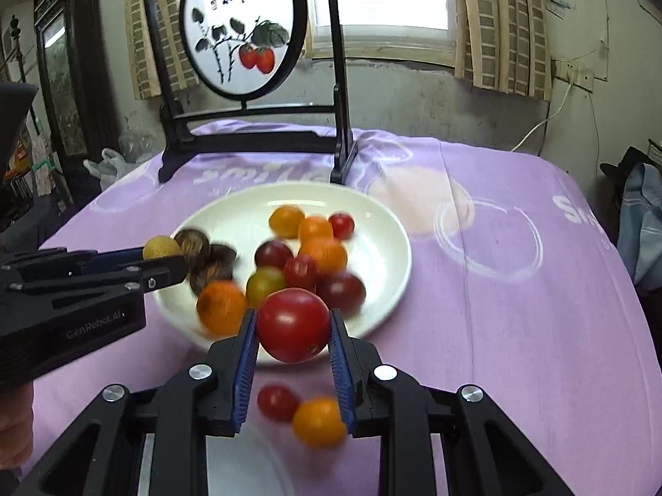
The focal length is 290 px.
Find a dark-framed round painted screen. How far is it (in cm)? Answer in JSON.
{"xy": [243, 34], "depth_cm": 36.4}
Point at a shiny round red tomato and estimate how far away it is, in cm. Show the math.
Pixel: (293, 325)
Edges: (289, 287), (297, 363)
Size in pixels = sqrt((297 - 289)^2 + (363 - 287)^2) = 76 px
Real size ≈ 3.0 cm
Distance from the camera = focal length * real size / size in pixels = 290 * 3.0 / 76 = 11.4 cm
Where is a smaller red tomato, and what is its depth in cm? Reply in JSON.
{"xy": [276, 402], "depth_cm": 17.6}
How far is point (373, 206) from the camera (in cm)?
32.4
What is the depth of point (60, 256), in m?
0.13
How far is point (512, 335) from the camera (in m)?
0.20
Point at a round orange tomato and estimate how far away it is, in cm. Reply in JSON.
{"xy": [318, 422], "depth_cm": 15.6}
